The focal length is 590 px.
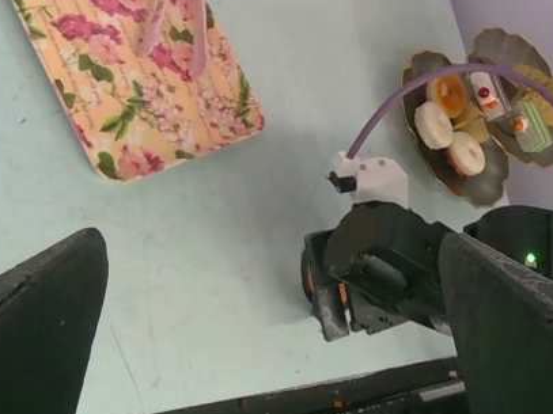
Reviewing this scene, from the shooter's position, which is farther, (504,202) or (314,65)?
(504,202)

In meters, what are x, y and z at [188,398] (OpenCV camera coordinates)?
(-0.075, 0.163, 0.506)

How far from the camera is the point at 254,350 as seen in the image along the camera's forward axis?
22.14 inches

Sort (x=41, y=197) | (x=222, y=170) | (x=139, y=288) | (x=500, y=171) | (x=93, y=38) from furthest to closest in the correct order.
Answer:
(x=500, y=171), (x=222, y=170), (x=93, y=38), (x=139, y=288), (x=41, y=197)

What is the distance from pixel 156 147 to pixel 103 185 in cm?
6.8

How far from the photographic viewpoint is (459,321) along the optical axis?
0.133 meters

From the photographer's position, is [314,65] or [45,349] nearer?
[45,349]

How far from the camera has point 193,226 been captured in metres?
0.559

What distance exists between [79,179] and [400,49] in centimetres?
57.2

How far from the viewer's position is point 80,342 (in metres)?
0.132

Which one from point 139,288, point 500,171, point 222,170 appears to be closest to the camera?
point 139,288

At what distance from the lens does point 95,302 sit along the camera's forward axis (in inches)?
5.63

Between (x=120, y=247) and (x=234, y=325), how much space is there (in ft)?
0.432

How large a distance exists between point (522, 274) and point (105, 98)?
0.486 meters

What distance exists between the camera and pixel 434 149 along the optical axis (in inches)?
32.97

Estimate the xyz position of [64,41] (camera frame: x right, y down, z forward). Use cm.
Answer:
(-19.4, -15.2, 52.6)

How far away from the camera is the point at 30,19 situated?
0.512 metres

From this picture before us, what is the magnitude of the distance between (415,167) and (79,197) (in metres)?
0.483

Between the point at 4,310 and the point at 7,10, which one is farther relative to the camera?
the point at 7,10

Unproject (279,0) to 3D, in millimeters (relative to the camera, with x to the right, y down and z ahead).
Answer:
(3, -267, 740)

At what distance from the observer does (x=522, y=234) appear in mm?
383

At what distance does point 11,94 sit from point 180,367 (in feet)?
0.893

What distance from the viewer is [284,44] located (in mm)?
722
